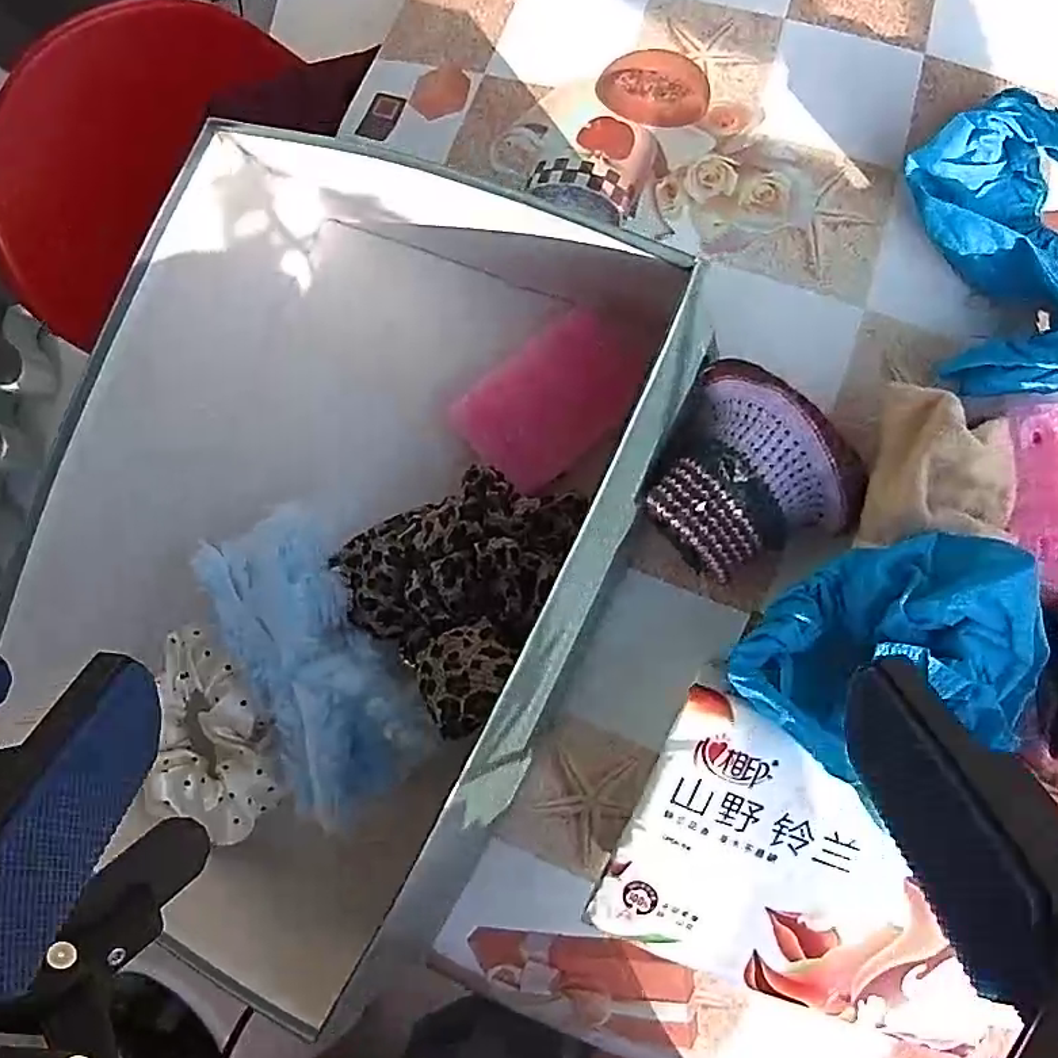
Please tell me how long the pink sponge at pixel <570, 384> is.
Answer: 0.074m.
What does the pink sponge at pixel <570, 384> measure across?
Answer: 0.046m.
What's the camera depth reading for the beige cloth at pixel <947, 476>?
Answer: 0.239m.
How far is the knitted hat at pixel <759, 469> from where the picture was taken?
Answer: 0.266m.
